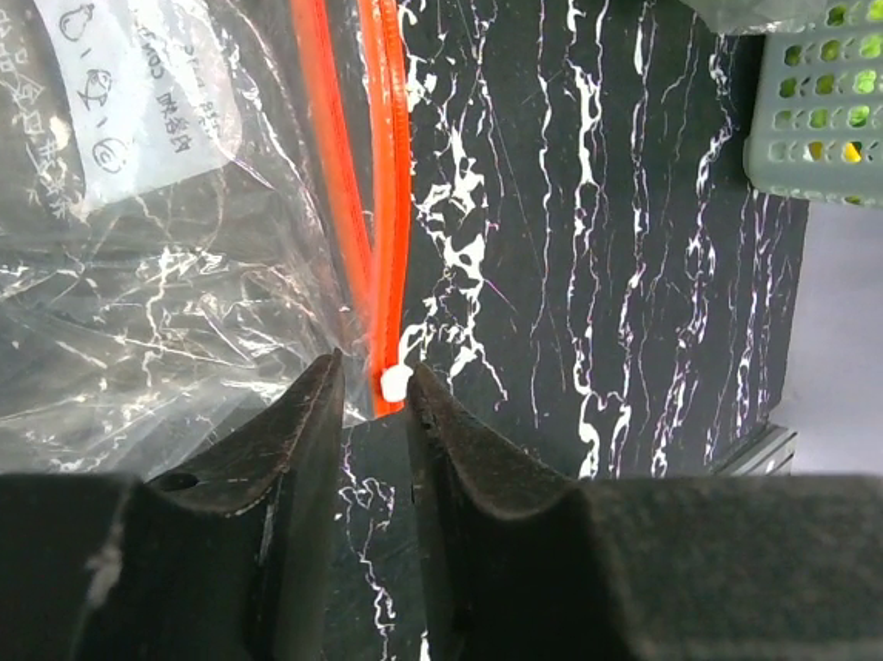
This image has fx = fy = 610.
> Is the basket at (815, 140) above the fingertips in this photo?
yes
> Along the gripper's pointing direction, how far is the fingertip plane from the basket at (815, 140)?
0.268 m
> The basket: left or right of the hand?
right
